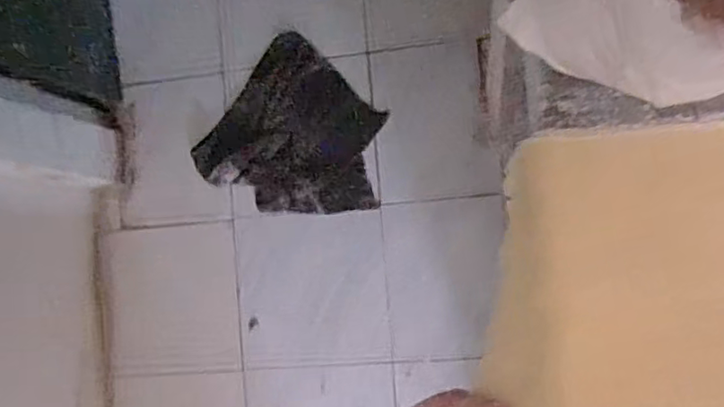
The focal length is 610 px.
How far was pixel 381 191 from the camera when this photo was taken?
120.2cm

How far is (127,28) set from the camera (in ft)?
4.30

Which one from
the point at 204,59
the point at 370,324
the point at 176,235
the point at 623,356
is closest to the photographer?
the point at 623,356

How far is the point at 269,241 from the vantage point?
1.25 metres

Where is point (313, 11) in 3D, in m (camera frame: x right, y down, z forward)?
(-0.098, -0.391, 1.260)

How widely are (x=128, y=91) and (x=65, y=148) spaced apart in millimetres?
175

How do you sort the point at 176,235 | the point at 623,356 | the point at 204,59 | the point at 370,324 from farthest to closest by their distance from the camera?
the point at 176,235 > the point at 204,59 > the point at 370,324 > the point at 623,356

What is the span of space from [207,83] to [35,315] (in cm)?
57.2

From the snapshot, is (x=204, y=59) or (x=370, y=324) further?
(x=204, y=59)

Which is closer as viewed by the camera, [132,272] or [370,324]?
[370,324]

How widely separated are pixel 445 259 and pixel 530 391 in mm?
810

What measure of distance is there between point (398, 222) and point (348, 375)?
0.31 metres

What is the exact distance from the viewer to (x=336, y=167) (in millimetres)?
1228

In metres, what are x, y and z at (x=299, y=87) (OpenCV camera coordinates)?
(-0.129, -0.239, 1.271)

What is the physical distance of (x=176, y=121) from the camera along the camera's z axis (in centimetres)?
130.0

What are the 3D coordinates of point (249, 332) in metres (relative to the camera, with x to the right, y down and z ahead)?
(-0.226, 0.261, 1.235)

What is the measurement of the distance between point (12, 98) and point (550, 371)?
3.694 feet

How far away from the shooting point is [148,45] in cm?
131.0

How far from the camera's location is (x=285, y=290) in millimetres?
1242

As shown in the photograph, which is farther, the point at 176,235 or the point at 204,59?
the point at 176,235

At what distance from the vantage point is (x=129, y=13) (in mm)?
1309

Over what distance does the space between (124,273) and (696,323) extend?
1256 millimetres

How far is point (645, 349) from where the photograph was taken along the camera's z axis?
1.200 feet
